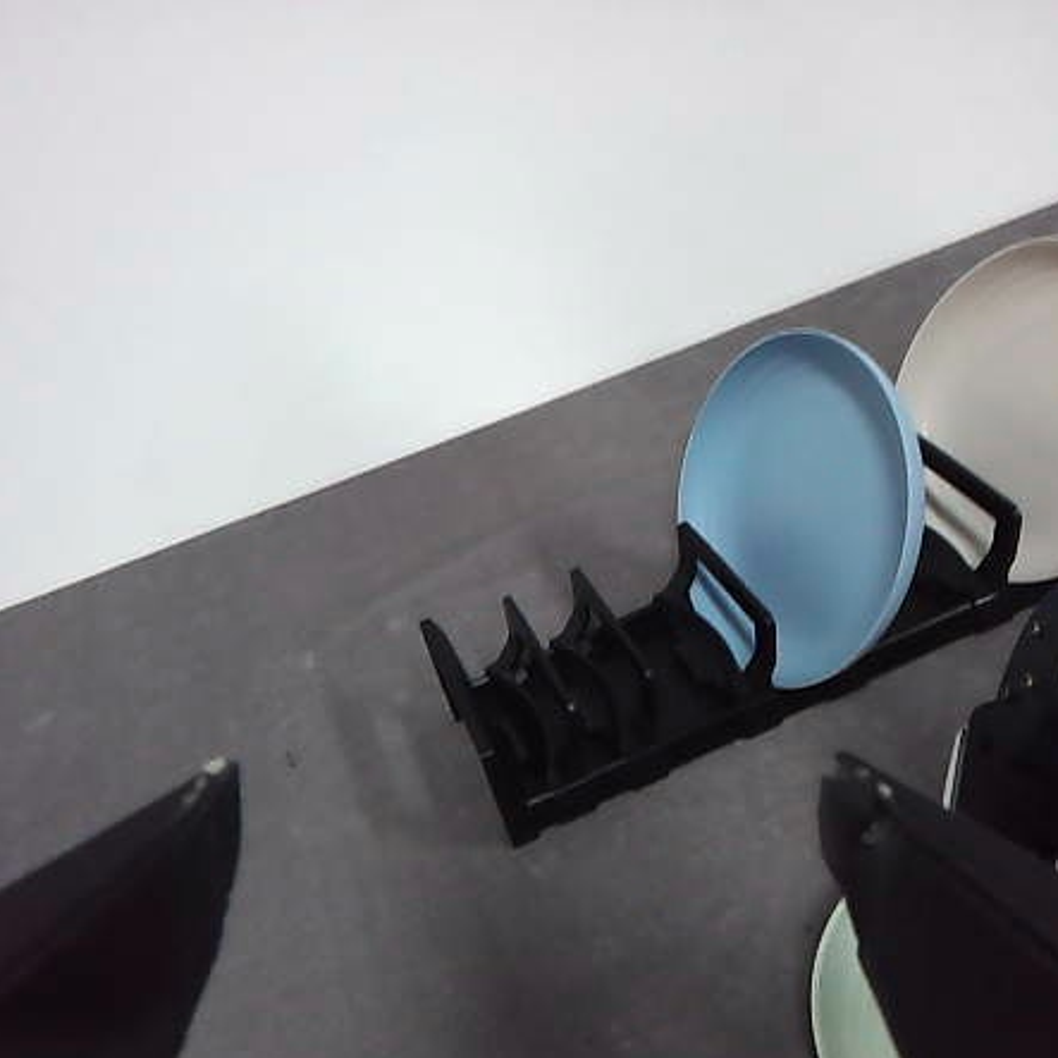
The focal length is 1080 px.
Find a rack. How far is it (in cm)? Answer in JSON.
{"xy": [576, 717], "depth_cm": 59.0}
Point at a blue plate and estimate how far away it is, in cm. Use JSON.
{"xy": [798, 471], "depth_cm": 62.7}
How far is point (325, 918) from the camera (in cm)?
58.8
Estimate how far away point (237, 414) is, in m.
0.84
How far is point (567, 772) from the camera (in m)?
0.60
